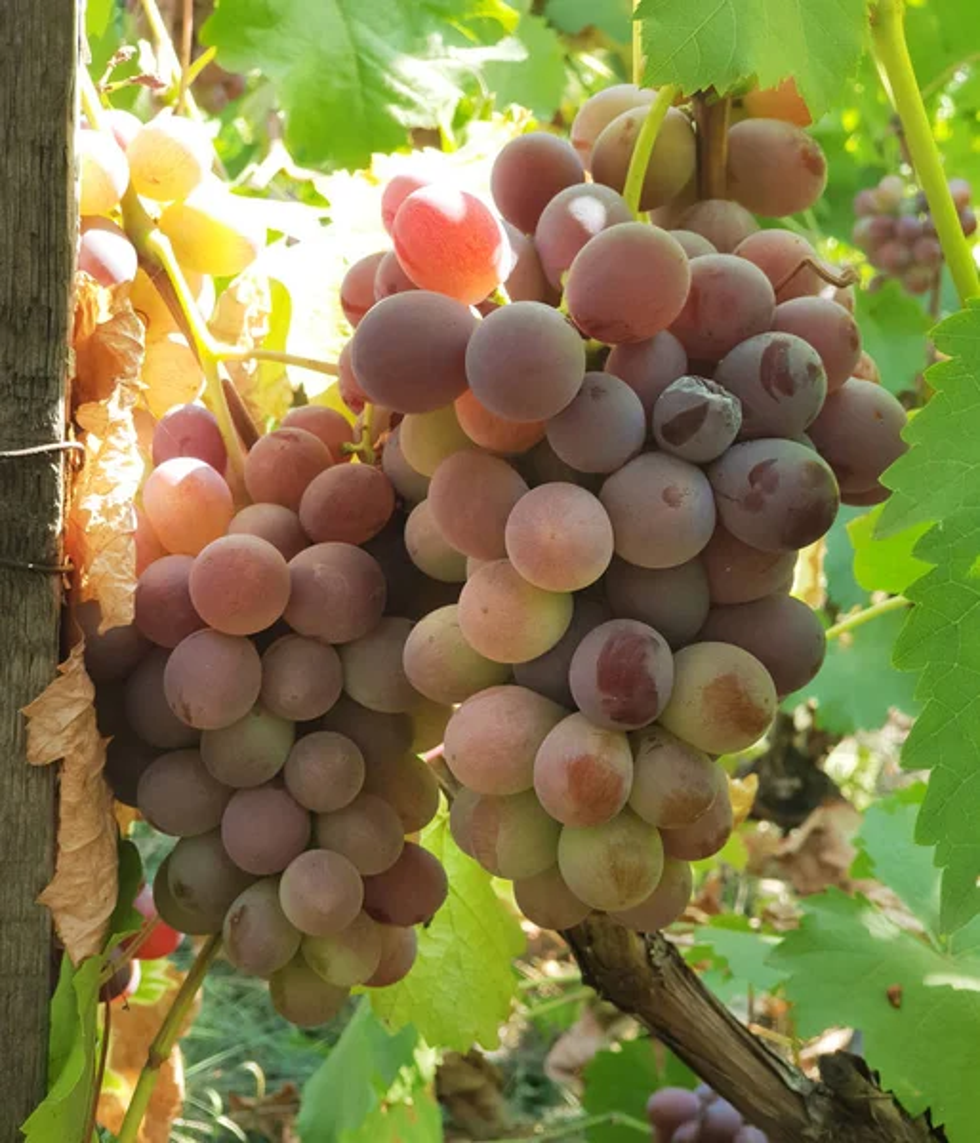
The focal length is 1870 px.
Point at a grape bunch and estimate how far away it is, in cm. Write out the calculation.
Location: (609, 486)
Opposite edges: (597, 909), (620, 86)
Span in pixels = sqrt((620 - 597)^2 + (909 - 86)^2) = 823 px
True span: about 16.3 cm
Depth = focal length * true span / span in pixels = 1870 * 16.3 / 823 = 37.0 cm
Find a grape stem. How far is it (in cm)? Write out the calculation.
Location: (647, 147)
Opposite edges: (633, 216), (668, 84)
Span in pixels = sqrt((668 - 633)^2 + (216 - 84)^2) = 137 px
True span: about 2.8 cm
Depth = focal length * true span / span in pixels = 1870 * 2.8 / 137 = 38.2 cm
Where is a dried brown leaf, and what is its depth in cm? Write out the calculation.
Location: (77, 810)
Opposite edges: (73, 650), (88, 955)
Span in pixels = sqrt((88 - 73)^2 + (955 - 650)^2) = 305 px
True span: about 6.5 cm
Depth = focal length * true span / span in pixels = 1870 * 6.5 / 305 = 39.9 cm
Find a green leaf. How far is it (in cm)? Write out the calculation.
Location: (458, 959)
Opposite edges: (445, 818), (449, 1046)
Span in pixels = sqrt((449 - 445)^2 + (1046 - 818)^2) = 228 px
True span: about 6.3 cm
Depth = focal length * true span / span in pixels = 1870 * 6.3 / 228 = 51.7 cm
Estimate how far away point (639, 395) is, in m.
0.371
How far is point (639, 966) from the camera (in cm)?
46.5
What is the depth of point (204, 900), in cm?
40.4
